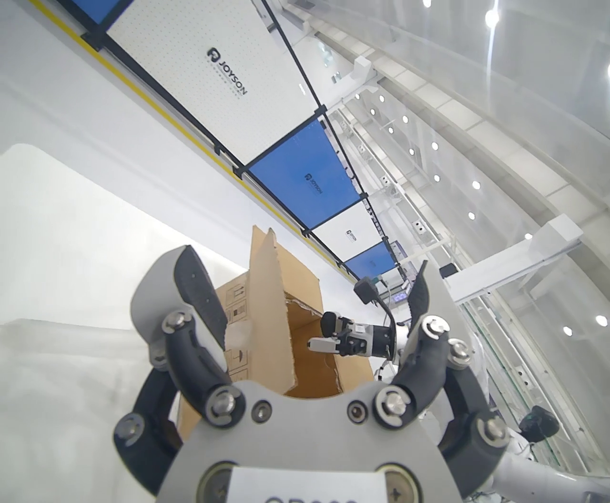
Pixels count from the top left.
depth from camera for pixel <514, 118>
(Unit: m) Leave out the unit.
6.045
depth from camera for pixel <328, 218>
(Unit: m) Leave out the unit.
3.489
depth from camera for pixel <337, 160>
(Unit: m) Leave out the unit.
2.751
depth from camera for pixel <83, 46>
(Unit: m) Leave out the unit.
1.334
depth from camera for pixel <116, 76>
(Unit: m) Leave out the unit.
1.509
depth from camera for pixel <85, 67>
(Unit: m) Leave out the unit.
1.285
